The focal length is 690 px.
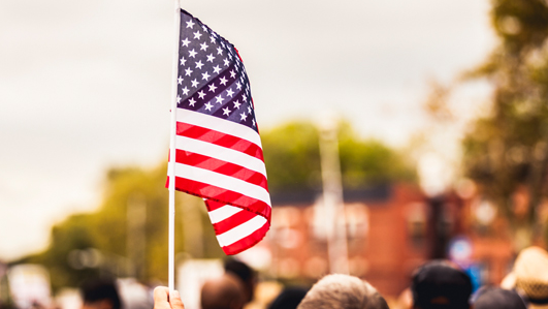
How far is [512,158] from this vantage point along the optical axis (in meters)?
20.4

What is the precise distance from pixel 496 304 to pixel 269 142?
74.8 m

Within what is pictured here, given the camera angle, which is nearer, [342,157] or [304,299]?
[304,299]

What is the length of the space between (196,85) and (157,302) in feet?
3.68

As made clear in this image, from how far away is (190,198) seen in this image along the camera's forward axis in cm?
6157

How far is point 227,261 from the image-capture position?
20.8ft

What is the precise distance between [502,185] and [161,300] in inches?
718

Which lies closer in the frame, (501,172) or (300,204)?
(501,172)

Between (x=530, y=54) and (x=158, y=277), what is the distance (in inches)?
2018

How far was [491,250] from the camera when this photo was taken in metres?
51.2

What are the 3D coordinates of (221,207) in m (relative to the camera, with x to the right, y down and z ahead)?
(-0.25, 0.25, 3.33)

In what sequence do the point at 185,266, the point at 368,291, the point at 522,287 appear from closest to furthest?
the point at 368,291 → the point at 522,287 → the point at 185,266

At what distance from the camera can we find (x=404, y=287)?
178ft

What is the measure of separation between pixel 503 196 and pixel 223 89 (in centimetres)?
1752

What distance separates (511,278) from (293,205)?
5361 cm

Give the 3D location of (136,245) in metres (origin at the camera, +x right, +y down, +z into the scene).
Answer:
(-15.79, 10.45, 79.11)

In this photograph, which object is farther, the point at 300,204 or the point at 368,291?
the point at 300,204

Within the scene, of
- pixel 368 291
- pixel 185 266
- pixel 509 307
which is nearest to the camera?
pixel 368 291

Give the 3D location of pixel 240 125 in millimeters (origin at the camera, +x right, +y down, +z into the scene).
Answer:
(-159, -139, 3316)

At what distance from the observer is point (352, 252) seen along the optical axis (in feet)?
179

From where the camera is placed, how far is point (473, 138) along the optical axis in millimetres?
20528

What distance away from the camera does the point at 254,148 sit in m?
3.35

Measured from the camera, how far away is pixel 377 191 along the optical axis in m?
55.0
